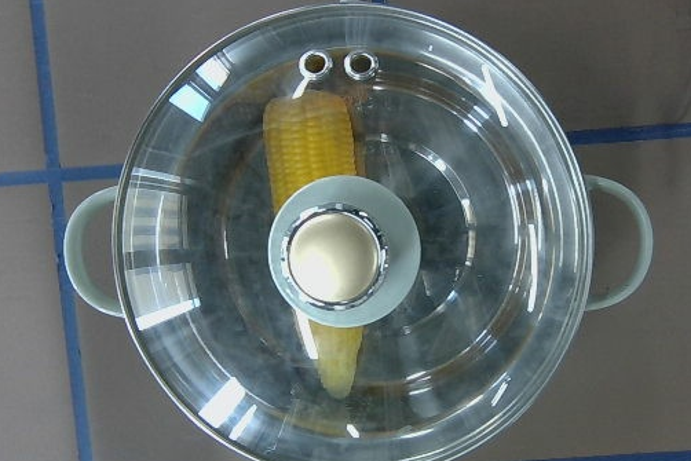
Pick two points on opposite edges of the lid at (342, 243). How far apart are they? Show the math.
Physical size ~ 24.1 cm
Edge pixels: (121, 294), (583, 189)
Size in the image = sqrt((583 - 121)**2 + (294 - 189)**2) = 474 px
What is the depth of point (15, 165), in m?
0.454
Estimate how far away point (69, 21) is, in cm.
44.4
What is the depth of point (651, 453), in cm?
47.1
